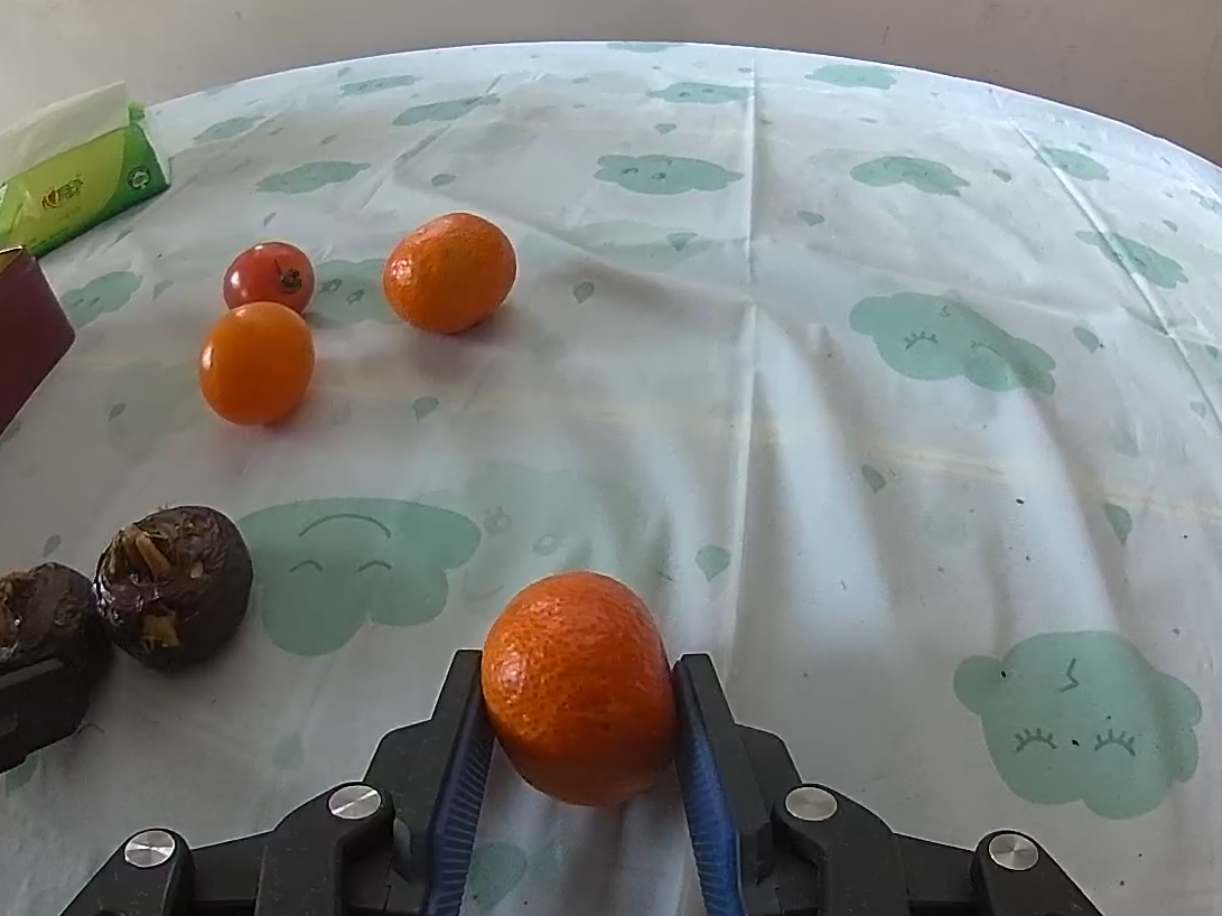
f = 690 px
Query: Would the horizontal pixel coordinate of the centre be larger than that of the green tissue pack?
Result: yes
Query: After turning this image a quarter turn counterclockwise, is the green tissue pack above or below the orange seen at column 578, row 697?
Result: below
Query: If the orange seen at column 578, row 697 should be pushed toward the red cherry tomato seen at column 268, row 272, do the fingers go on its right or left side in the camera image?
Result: right
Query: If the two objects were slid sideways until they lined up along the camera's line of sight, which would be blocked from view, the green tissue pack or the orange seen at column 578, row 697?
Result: the green tissue pack
